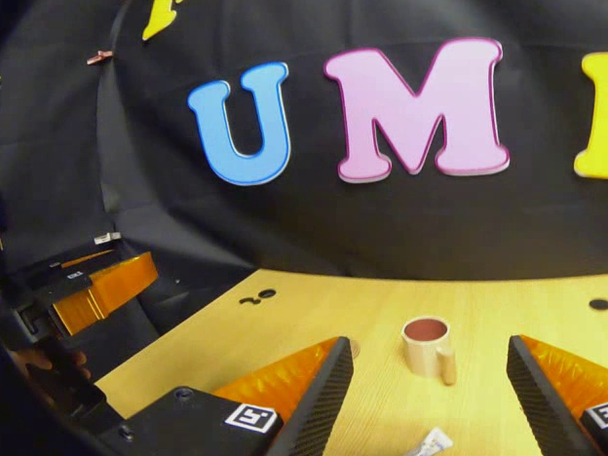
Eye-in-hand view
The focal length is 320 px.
i need the depth for the worktop seen at x=520, y=309
Give it in mm.

506 millimeters.

i need the depth for the cup seen at x=427, y=345
Give it in mm.

404 millimeters.

i need the depth for the spot at pixel x=234, y=96
Give it in mm.

712 millimeters.

i need the depth for the spot at pixel x=551, y=208
Give it in mm.

491 millimeters.

i need the depth for the spot at pixel x=395, y=308
Give it in mm.

675 millimeters.

i need the depth for the spot at pixel x=378, y=270
Give it in mm.

791 millimeters.

